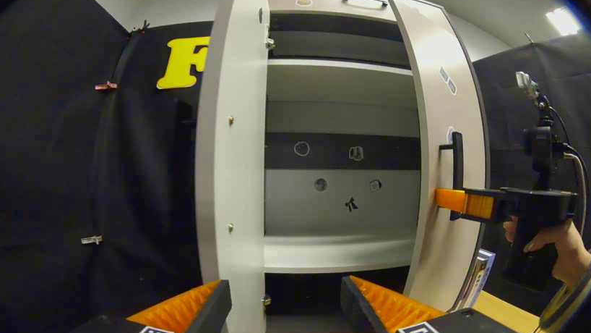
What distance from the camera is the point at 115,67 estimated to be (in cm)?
69.9

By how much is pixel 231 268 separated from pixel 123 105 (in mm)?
923

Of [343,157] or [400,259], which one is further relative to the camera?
[343,157]

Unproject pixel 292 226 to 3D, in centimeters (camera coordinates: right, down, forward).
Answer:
(-0.6, 20.7, 68.6)

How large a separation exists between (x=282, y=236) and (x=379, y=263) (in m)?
0.29

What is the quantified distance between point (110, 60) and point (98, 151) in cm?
45.4

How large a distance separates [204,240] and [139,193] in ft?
2.56

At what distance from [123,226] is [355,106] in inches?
38.12

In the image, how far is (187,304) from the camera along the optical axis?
9.7 cm

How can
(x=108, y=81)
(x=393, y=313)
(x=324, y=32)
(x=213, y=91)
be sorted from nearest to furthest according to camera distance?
(x=393, y=313), (x=213, y=91), (x=324, y=32), (x=108, y=81)

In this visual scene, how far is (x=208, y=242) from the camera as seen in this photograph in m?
0.14

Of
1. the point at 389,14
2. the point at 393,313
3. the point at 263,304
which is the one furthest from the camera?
the point at 389,14

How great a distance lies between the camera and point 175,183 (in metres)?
0.78

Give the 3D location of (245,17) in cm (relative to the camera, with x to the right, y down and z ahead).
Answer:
(-5.2, -19.0, 20.3)

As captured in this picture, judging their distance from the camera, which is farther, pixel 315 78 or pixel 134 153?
pixel 134 153

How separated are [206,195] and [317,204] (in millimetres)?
568

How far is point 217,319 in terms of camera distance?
0.335ft

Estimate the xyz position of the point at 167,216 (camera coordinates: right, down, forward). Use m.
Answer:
(-0.482, 0.214, 0.757)

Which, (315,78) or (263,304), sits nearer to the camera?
(263,304)

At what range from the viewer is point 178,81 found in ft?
2.67

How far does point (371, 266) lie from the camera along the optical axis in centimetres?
41.9

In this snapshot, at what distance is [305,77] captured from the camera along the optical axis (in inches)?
20.01

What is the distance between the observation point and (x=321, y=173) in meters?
0.69
